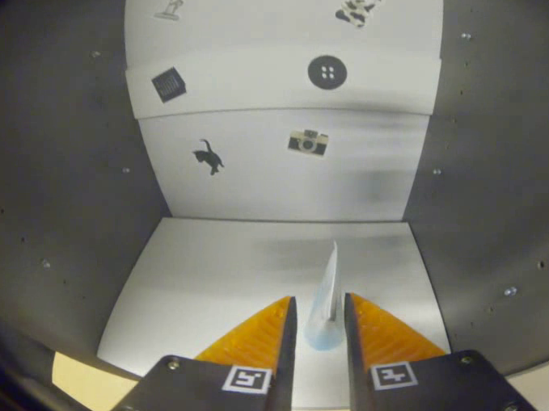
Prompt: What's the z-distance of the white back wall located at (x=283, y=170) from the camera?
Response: 0.301 m

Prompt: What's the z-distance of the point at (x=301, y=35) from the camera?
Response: 0.197 m

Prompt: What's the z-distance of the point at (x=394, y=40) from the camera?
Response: 0.183 m

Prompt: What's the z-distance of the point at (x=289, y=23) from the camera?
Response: 0.190 m

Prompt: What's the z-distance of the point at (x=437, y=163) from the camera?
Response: 0.220 m

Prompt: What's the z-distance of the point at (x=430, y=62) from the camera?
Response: 0.189 m

